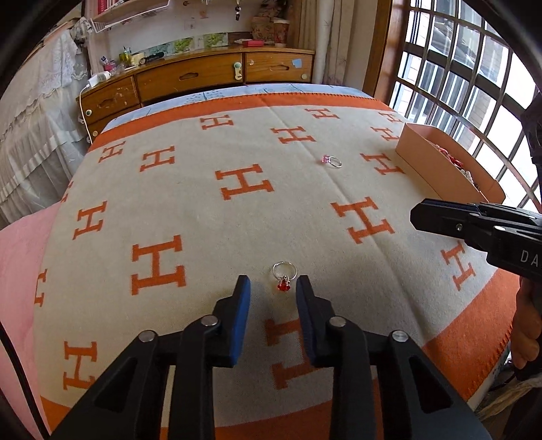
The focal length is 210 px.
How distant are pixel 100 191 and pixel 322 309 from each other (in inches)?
10.25

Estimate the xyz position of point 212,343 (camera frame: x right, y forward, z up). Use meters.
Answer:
(-0.022, 0.069, -0.043)

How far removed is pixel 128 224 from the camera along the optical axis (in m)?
0.158

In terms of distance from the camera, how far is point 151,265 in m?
0.137

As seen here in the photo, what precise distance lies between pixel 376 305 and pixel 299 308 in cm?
6.4

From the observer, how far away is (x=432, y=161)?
0.192 m

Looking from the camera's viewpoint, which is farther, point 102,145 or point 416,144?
point 102,145

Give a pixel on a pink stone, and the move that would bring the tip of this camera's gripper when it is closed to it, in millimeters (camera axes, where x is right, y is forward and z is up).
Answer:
(326,160), offset (62, 84, 111)

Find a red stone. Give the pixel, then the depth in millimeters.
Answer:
(283, 286), 128 millimeters

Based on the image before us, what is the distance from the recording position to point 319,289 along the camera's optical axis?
0.132 meters

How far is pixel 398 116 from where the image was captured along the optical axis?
35.1cm

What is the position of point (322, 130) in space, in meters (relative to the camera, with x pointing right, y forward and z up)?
(0.074, 0.261, 0.138)

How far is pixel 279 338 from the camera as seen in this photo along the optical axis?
113 millimetres

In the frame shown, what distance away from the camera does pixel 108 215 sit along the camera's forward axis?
164mm

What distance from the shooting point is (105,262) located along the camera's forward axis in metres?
0.134

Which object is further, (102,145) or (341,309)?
(102,145)

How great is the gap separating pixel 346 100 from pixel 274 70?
2.024ft

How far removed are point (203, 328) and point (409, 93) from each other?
0.997 m

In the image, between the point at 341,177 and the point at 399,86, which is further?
the point at 399,86
